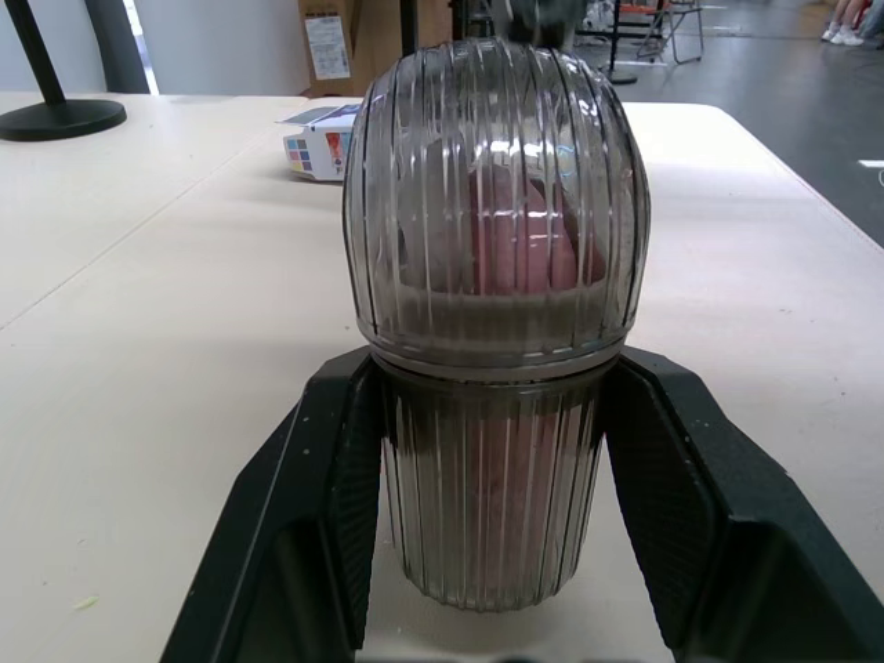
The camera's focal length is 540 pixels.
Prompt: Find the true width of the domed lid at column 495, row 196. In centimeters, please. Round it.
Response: The domed lid at column 495, row 196: about 5cm.

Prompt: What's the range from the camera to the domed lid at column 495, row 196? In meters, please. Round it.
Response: Approximately 0.07m.

